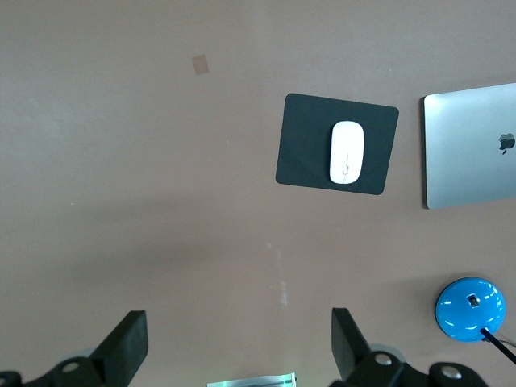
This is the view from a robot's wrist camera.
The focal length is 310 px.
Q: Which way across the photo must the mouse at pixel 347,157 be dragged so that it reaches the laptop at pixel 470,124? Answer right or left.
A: Right.
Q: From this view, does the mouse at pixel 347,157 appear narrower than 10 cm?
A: Yes.
